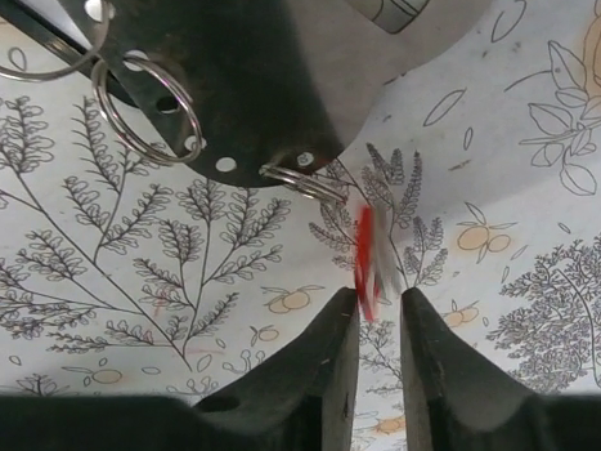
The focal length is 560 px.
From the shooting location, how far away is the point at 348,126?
126 mm

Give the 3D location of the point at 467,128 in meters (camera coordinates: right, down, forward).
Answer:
(0.043, -0.025, 0.138)

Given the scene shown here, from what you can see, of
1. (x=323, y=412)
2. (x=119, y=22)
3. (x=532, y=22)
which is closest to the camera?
(x=323, y=412)

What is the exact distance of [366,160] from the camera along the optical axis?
14.2 cm

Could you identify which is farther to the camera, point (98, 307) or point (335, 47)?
point (98, 307)

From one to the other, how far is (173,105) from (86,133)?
0.026 m

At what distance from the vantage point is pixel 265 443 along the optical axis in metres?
0.044

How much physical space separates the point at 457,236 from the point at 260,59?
0.091 meters

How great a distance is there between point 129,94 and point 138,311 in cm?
8.4

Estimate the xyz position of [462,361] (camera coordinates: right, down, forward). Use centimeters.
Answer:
(2.7, 2.2, 8.8)

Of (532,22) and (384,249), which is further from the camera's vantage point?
(384,249)

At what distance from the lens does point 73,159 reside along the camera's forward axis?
0.129 m

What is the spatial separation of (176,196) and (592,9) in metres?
0.107

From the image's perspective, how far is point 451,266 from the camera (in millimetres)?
182

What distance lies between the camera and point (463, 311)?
20.5 centimetres

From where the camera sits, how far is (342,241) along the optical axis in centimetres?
16.4

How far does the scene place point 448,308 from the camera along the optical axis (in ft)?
0.663

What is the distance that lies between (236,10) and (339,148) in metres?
0.040

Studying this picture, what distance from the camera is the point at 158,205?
14.3cm

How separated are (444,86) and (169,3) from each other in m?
0.064

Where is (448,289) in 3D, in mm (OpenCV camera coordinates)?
(52, 23, 192)

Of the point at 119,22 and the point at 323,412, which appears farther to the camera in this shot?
the point at 119,22

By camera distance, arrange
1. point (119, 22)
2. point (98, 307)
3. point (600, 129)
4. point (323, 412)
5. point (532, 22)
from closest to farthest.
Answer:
point (323, 412) < point (119, 22) < point (532, 22) < point (600, 129) < point (98, 307)
